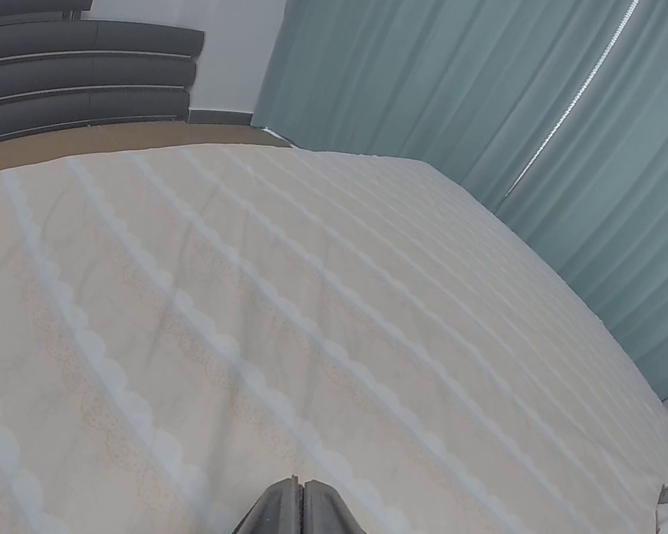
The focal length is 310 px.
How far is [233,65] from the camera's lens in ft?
5.633

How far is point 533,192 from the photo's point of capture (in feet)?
4.160

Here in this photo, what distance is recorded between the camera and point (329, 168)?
2.046 feet

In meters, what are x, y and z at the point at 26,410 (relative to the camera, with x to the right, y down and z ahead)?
(-0.173, 0.072, 0.108)

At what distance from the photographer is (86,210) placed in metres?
0.247

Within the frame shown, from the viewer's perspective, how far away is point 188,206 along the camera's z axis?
320 mm

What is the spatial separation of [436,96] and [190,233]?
1.526 m

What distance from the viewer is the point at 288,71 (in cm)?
183.5

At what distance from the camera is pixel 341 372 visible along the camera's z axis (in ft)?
0.772

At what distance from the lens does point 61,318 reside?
161mm

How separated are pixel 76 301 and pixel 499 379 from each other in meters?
0.432

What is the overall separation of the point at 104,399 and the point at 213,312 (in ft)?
0.344

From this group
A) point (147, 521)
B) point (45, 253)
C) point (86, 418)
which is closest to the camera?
point (147, 521)

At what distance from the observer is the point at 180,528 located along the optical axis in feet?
0.349

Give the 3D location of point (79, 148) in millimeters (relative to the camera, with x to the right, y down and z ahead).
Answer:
(-1107, -596, 1094)

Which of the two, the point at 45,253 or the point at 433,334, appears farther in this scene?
the point at 433,334

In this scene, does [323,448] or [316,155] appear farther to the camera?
[316,155]

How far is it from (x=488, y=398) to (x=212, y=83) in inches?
82.96

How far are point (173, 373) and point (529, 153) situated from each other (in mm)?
1557

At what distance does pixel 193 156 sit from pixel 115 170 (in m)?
0.125

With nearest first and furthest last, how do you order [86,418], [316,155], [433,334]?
[86,418], [433,334], [316,155]

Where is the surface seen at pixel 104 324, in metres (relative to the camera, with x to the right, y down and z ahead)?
(-0.158, 0.034, 0.174)

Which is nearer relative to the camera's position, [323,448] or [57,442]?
[57,442]
